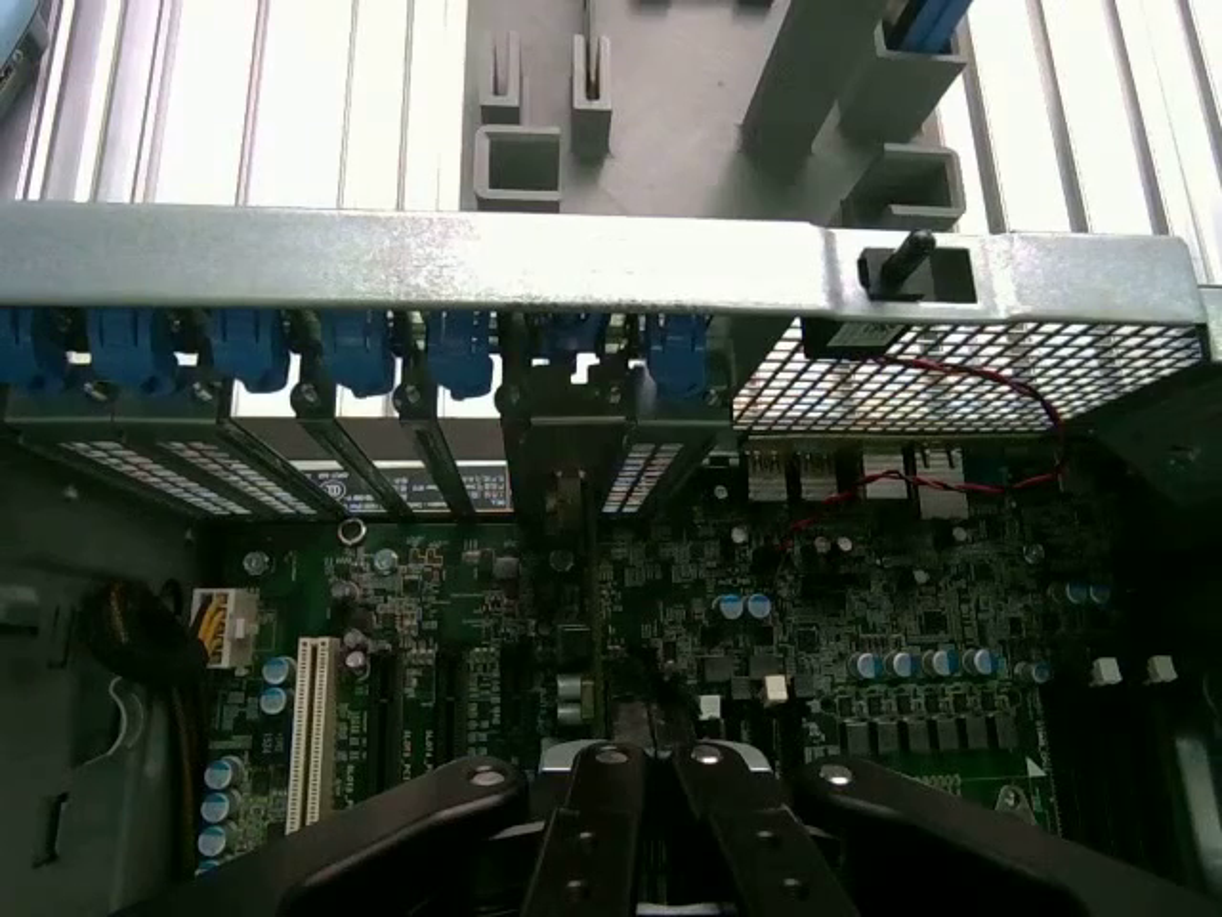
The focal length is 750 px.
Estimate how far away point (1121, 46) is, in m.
0.363
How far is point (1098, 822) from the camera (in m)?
0.247
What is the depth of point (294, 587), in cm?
24.3
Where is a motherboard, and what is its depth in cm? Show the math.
Pixel: (888, 631)
Endpoints: (210, 682), (1054, 646)
Span in pixels = sqrt((1054 - 210)^2 + (682 - 646)^2) = 845 px
Physical span ≈ 28.3 cm
Distance = focal length * physical span / span in pixels = 750 * 28.3 / 845 = 25.1 cm
